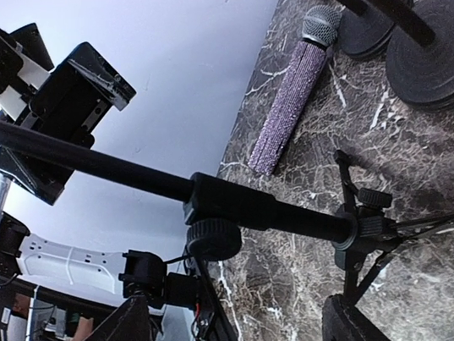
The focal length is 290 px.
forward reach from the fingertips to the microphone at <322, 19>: 29.3 centimeters
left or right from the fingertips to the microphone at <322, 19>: Right
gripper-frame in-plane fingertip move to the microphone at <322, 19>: Right by 10.4 centimeters, up by 11.2 centimeters
